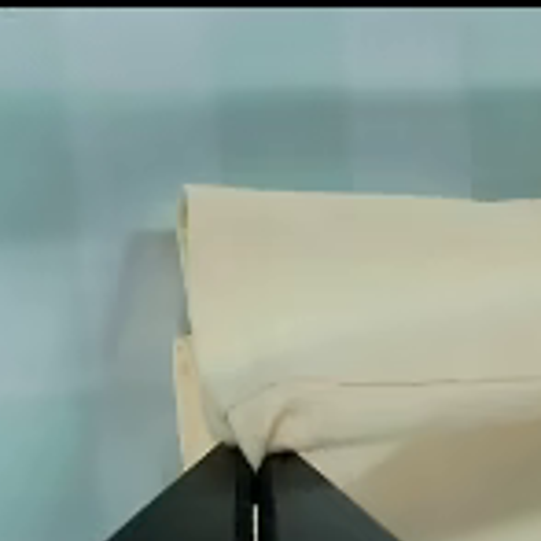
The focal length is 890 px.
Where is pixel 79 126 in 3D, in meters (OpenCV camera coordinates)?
(-0.049, -0.037, 0.229)

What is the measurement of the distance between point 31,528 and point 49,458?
0.018 m

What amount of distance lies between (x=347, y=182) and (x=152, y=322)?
6.9 cm

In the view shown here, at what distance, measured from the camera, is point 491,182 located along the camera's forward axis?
10.66 inches

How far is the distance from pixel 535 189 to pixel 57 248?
0.147m

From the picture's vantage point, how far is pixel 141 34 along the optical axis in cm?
23.7

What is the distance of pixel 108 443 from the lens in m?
0.225

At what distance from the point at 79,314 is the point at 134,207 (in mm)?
31

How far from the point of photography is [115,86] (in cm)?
23.3

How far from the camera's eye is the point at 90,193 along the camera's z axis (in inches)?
9.00

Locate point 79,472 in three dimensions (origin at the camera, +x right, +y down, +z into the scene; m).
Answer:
(-0.049, 0.051, 0.221)

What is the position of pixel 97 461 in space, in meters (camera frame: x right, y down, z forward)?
(-0.044, 0.049, 0.223)

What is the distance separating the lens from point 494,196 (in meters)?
0.271

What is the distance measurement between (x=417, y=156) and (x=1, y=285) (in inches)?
4.87

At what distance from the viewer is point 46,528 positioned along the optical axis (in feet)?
0.713

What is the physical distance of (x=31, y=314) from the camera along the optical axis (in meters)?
0.221

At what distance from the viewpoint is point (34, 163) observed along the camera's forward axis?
224 mm

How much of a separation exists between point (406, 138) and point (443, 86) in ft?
0.068
